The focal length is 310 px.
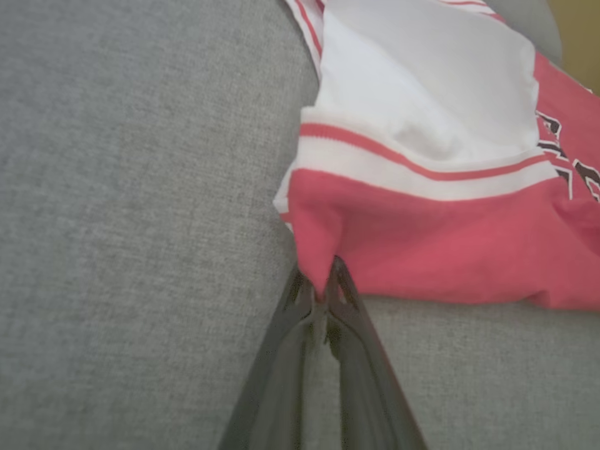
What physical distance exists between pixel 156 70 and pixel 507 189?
15.6 cm

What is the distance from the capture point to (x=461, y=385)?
113 mm

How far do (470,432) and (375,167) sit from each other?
0.358 ft

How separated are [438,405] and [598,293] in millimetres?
110

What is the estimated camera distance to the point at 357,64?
13.6 cm

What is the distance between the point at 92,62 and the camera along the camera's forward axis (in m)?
0.108

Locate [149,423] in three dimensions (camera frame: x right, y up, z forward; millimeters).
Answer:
(-40, -53, 80)

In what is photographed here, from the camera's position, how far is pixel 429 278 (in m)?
0.112

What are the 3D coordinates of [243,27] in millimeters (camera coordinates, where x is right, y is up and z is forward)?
(-25, 88, 139)

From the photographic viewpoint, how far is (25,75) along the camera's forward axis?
99 millimetres

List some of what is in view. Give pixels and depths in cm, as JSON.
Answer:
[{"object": "red hem", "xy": [320, 275], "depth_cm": 8.8}]

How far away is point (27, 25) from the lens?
0.106 m

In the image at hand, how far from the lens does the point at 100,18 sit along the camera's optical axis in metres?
0.116

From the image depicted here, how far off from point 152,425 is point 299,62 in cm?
14.7

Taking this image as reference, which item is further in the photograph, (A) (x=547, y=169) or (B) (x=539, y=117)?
(B) (x=539, y=117)

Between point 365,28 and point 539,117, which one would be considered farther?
point 539,117

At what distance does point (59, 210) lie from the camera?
88mm

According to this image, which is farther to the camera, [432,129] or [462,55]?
[462,55]
